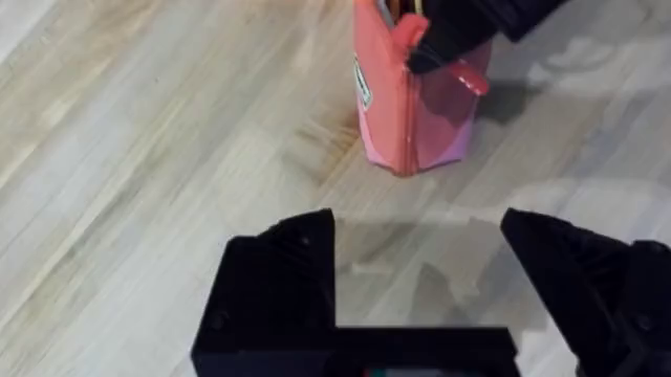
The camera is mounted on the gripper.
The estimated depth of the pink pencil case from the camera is 23.9 centimetres.
